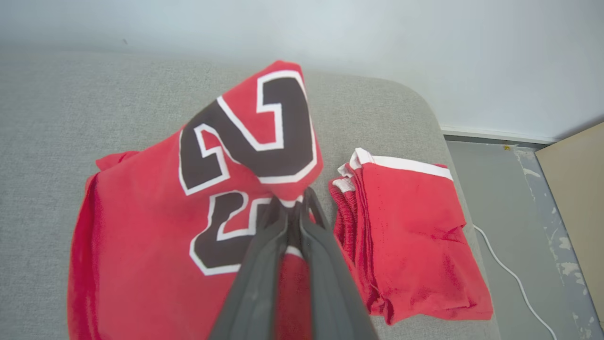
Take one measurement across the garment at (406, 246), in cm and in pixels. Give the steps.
Real size: about 15.5 cm
Edges: (377, 156), (428, 314)
Size in pixels = sqrt((428 - 377)^2 + (314 - 156)^2) = 166 px
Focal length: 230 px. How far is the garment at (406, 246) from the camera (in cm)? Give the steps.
Depth = focal length * real size / size in pixels = 230 * 15.5 / 166 = 21.5 cm
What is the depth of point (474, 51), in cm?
45.6
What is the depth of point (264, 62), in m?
0.453
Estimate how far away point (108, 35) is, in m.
0.383
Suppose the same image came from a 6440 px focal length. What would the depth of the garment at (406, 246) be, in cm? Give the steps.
Depth = focal length * real size / size in pixels = 6440 * 15.5 / 166 = 601.3 cm
